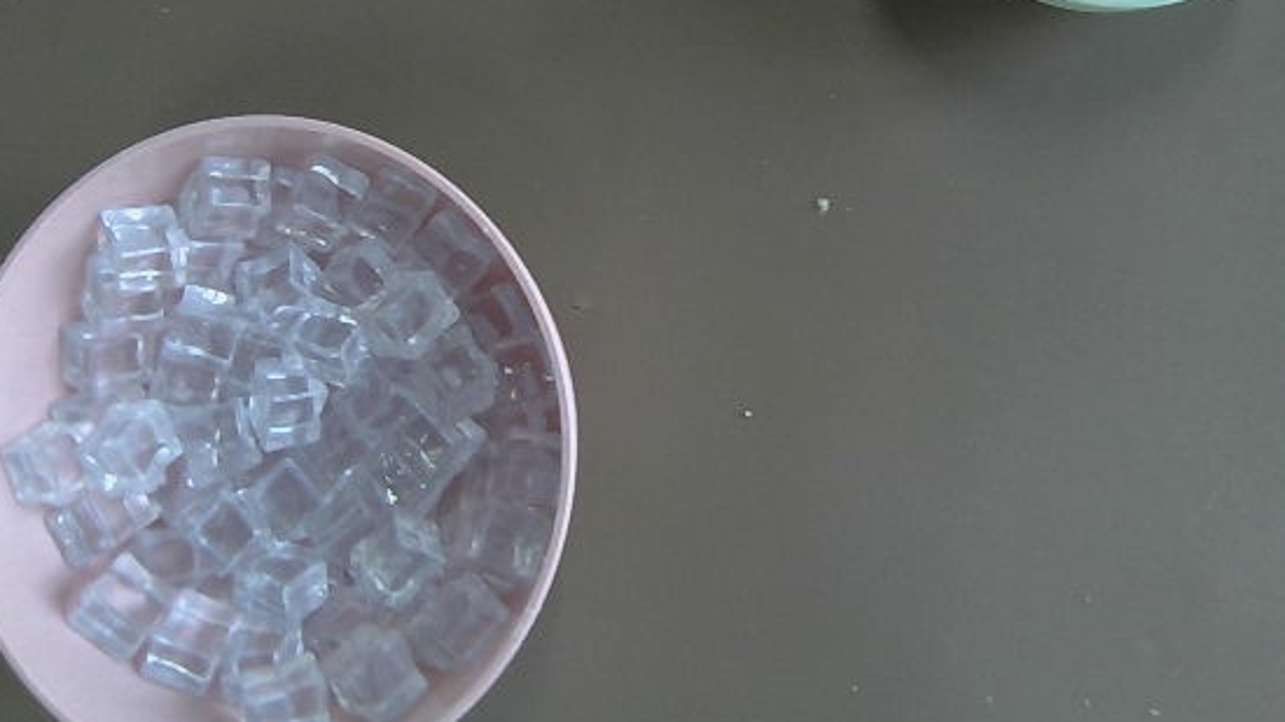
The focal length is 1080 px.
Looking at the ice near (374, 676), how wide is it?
Roughly 2.8 cm
